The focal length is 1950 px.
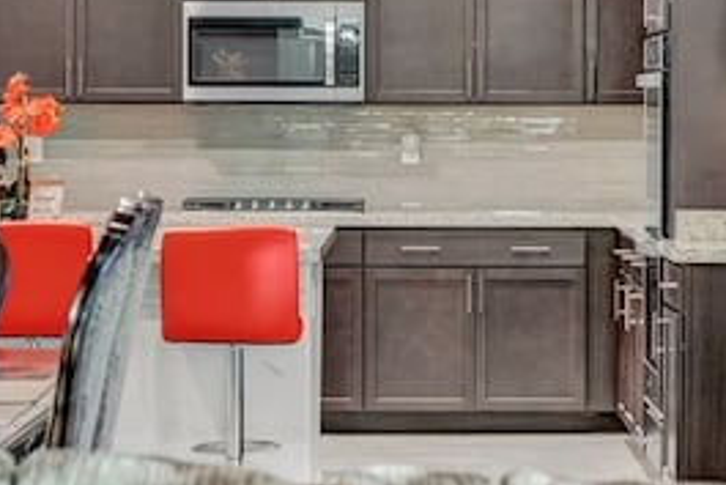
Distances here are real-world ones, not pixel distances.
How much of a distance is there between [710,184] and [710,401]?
0.82 metres

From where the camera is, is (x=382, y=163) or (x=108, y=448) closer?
(x=108, y=448)

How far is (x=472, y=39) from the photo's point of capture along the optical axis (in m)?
8.61

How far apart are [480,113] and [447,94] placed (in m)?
0.37

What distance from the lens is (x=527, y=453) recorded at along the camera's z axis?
803 centimetres

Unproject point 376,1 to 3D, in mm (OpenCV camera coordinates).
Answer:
(61, -1066, 8586)

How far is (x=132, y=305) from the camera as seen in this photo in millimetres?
4710

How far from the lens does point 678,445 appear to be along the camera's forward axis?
22.4ft

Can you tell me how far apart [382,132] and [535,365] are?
1.36m

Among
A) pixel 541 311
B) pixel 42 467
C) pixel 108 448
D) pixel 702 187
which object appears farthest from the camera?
pixel 541 311

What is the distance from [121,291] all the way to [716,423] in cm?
306

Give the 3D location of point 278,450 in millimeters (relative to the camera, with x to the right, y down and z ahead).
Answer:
(-262, 642, 6077)

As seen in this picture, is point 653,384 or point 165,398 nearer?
point 165,398

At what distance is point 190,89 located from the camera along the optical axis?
27.9 ft

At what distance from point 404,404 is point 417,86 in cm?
140

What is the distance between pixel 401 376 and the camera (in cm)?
839

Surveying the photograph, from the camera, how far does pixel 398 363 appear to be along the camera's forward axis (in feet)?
27.5

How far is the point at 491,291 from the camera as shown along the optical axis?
838 cm

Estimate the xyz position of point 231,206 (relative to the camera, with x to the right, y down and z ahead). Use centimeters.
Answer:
(-59, -16, 872)

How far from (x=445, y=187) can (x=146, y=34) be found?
155cm

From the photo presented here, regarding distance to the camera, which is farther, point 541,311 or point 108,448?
point 541,311

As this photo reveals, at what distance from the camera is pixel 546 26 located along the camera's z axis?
8584mm

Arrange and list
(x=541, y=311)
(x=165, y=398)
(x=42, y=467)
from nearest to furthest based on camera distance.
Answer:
1. (x=42, y=467)
2. (x=165, y=398)
3. (x=541, y=311)
